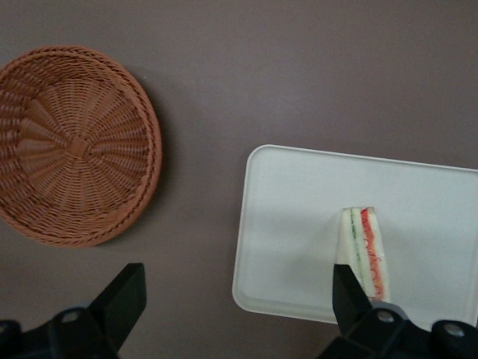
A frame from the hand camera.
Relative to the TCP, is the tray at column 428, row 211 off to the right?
yep
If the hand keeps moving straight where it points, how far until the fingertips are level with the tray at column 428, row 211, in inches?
12.2in
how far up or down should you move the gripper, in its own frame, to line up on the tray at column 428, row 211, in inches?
2.7in down
